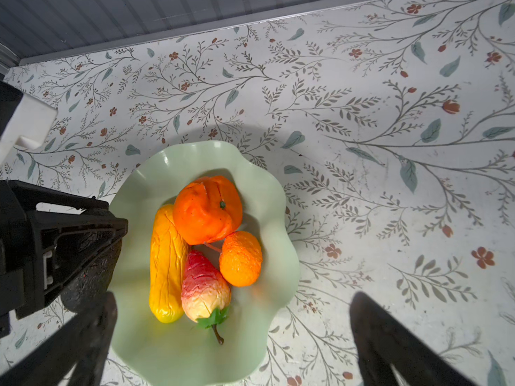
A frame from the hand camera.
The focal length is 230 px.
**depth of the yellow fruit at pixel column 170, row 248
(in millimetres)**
263

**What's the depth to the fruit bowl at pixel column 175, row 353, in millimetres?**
242

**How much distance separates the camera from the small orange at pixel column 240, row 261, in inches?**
9.0

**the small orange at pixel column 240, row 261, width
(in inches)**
1.7

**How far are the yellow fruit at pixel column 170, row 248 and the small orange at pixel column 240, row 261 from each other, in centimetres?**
8.5

